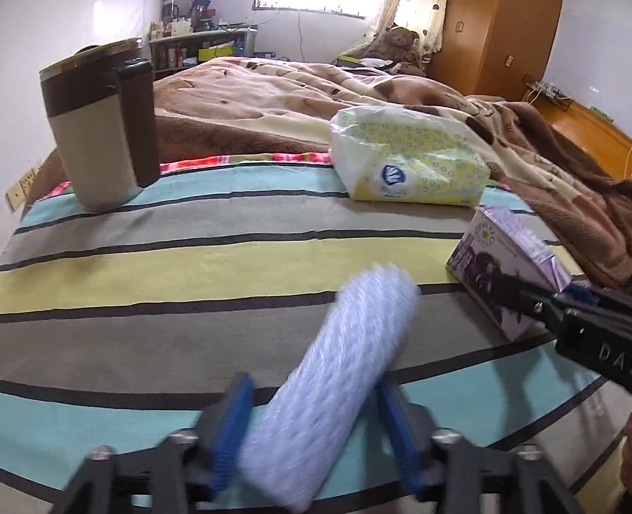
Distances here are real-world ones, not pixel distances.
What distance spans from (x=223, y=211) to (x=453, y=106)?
74.5cm

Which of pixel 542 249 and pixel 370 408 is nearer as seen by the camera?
pixel 370 408

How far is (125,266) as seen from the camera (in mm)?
154

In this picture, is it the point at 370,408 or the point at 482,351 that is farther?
the point at 482,351

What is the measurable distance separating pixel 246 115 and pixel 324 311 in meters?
0.436

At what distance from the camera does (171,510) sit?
40 millimetres

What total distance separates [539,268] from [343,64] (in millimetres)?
2264

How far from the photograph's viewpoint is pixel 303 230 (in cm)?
19.4

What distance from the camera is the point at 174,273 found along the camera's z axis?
155 mm

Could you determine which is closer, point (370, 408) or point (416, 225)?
point (370, 408)

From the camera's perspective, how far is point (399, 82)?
731 millimetres

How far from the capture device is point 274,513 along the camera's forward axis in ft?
0.251

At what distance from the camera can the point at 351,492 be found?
8.6 centimetres

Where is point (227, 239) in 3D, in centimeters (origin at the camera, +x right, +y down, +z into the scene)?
(-5.5, -1.2, 17.9)

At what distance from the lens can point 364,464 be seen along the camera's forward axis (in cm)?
9.5

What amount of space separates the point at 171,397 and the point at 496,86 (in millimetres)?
2217

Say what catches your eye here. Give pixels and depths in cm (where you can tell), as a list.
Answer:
- carton (505,267): 15.3 cm
- striped tablecloth (174,263): 16.0 cm
- white foam net sleeve (330,383)

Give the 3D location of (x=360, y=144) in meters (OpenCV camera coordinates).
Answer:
(0.033, -0.088, 0.217)
